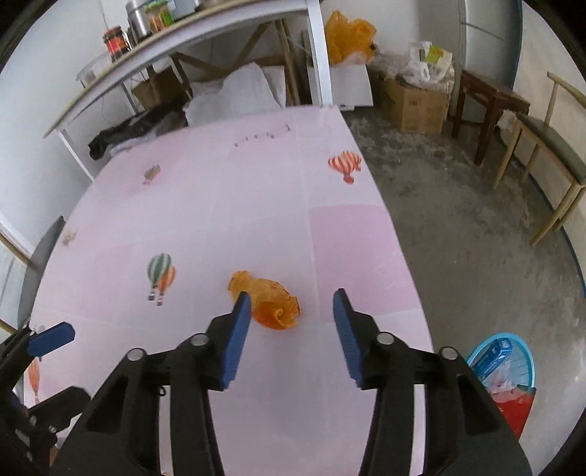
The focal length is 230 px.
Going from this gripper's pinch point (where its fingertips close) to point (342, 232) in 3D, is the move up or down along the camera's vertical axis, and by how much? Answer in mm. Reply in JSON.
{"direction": "up", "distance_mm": 44}

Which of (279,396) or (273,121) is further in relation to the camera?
(273,121)

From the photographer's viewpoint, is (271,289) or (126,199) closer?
(271,289)

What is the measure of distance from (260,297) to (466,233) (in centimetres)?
85.1

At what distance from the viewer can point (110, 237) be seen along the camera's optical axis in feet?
0.777

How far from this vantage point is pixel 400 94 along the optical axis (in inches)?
35.01

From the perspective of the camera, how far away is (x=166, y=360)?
68 mm

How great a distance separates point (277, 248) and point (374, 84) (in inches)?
60.15

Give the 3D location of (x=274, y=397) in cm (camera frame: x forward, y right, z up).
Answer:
(11.4, -1.0, -9.5)

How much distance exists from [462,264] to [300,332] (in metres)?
0.733

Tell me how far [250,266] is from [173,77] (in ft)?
5.904

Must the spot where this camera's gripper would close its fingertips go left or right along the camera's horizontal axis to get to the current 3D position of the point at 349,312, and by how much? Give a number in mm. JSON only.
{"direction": "right", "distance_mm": 25}

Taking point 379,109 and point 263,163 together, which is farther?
point 379,109

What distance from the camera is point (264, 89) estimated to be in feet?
3.139

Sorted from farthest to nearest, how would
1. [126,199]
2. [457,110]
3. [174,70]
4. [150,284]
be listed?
[174,70]
[457,110]
[126,199]
[150,284]

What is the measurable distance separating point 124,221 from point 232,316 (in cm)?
26.2

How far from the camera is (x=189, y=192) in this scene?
9.71 inches

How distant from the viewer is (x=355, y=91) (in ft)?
3.679

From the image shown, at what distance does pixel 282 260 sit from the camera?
170 millimetres

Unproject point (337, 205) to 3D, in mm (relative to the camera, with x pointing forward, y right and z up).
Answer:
(193, 41, 32)

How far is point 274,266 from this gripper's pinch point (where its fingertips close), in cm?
4.5

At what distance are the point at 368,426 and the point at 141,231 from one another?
0.285m

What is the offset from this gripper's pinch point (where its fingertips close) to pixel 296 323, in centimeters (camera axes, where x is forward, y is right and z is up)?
(1.1, 0.3, -1.7)

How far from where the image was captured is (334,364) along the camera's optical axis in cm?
12.1

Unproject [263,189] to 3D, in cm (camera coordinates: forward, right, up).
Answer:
(22.1, -2.7, 5.3)

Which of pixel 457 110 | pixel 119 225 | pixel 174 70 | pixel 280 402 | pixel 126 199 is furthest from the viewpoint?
pixel 174 70

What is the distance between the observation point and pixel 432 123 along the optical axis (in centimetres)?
96.1
